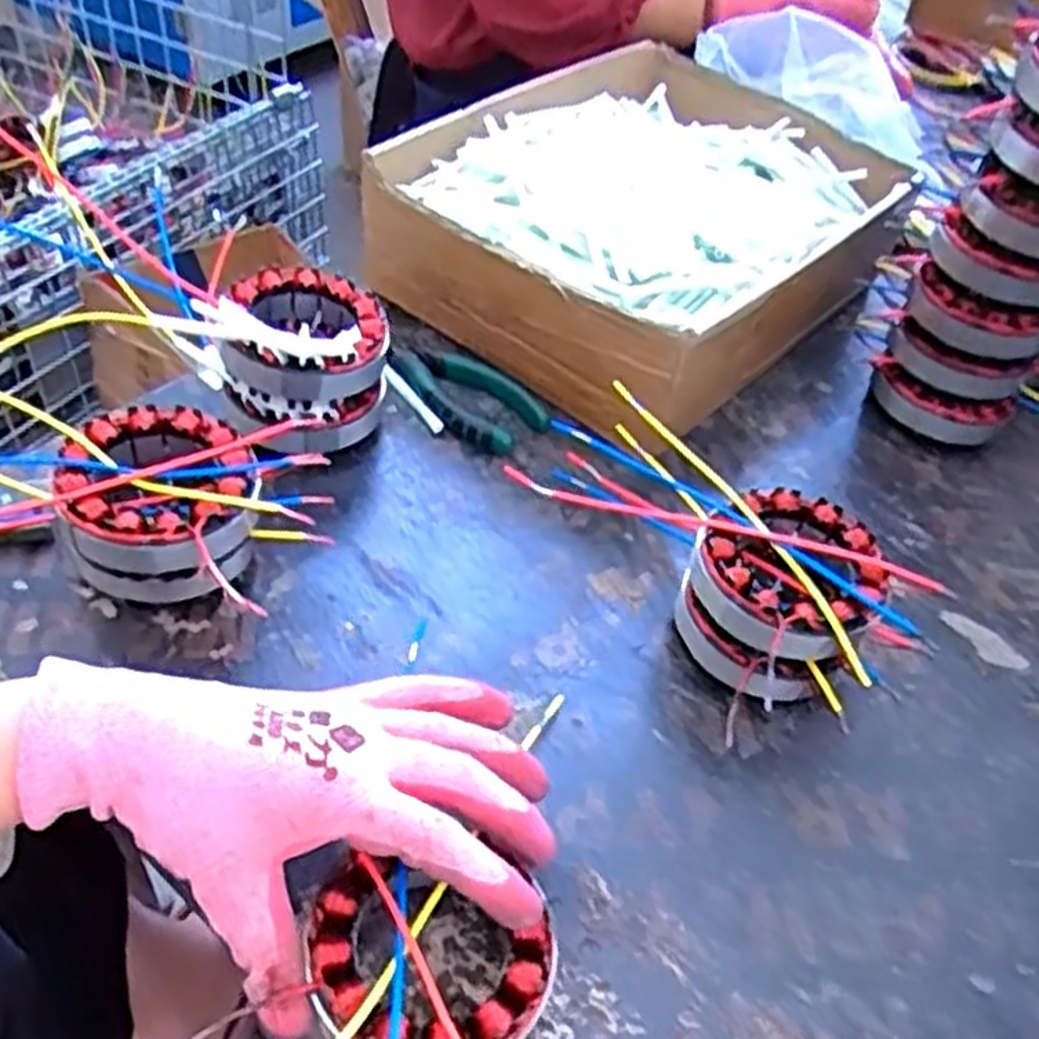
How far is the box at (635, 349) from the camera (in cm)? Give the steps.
Edge pixels: (386, 144), (786, 357)
Real span ≈ 30.5 cm
Span in the image = √((786 − 386)² + (357 − 144)²) = 453 px
Focal length ≈ 980 px
Depth = focal length × real span / span in the image = 980 × 30.5 / 453 = 66.0 cm
